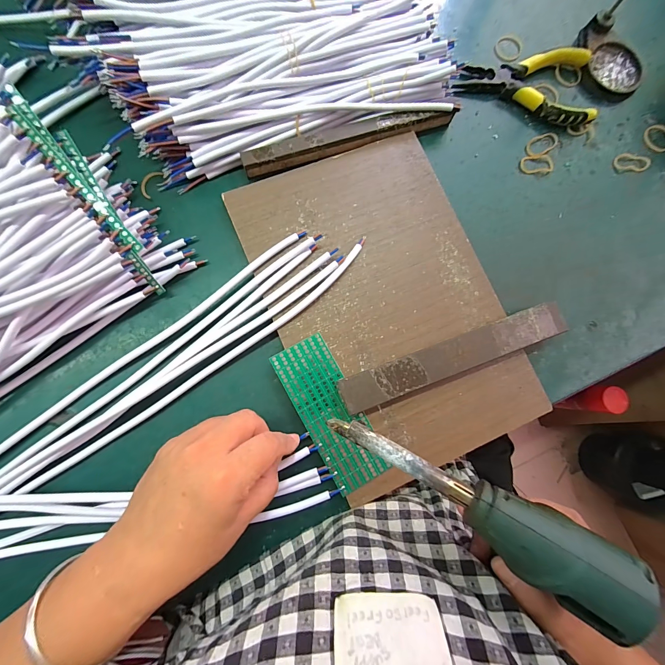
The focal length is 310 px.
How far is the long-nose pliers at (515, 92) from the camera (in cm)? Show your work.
Edge pixels: (453, 81), (587, 65)
Physical size across the line of sight ≈ 14.5 cm
Apparent size = √((587 - 453)² + (81 - 65)²) = 135 px
Depth = focal length · physical size / apparent size = 310 · 14.5 / 135 = 33.3 cm
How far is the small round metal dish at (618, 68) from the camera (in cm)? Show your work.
Edge pixels: (587, 68), (642, 68)
Physical size across the line of sight ≈ 6.1 cm
Apparent size = 642 - 587 = 55 px
Depth = focal length · physical size / apparent size = 310 · 6.1 / 55 = 34.4 cm
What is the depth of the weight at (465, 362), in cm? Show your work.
Edge pixels: (344, 399), (561, 316)
Physical size across the line of sight ≈ 20.4 cm
Apparent size = √((561 - 344)² + (399 - 316)²) = 232 px
Depth = focal length · physical size / apparent size = 310 · 20.4 / 232 = 27.3 cm
